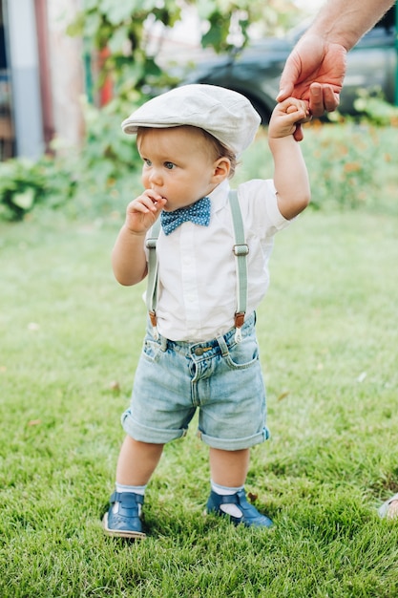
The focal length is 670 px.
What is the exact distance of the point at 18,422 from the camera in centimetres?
261

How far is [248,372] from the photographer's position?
1.88 metres

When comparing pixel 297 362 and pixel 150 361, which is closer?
pixel 150 361

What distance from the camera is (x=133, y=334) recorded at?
138 inches

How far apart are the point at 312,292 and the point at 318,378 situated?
1.24 m

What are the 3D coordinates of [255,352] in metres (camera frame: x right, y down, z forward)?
(0.16, 0.15, 1.90)

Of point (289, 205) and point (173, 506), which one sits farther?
point (173, 506)

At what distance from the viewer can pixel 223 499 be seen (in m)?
2.01

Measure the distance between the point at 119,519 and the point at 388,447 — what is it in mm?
971

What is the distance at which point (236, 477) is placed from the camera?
2.00 m

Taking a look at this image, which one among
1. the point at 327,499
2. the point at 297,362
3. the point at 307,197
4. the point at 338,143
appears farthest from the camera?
the point at 338,143

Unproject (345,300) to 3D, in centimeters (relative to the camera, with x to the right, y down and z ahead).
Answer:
(85, 1, 391)

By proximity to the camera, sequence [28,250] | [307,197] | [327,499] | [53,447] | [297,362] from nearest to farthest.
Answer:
[307,197]
[327,499]
[53,447]
[297,362]
[28,250]

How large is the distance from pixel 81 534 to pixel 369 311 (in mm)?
2279

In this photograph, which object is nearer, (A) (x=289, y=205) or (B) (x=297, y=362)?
(A) (x=289, y=205)

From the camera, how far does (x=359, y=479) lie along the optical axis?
86.4 inches

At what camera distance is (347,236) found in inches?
211

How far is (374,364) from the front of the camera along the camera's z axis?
3.01 metres

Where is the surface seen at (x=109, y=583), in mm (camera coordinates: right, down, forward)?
(-231, 730, 1729)

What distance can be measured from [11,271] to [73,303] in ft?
3.15

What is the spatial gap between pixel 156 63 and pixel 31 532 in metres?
5.50

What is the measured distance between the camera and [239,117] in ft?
5.52

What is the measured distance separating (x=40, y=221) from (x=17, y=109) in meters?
3.00
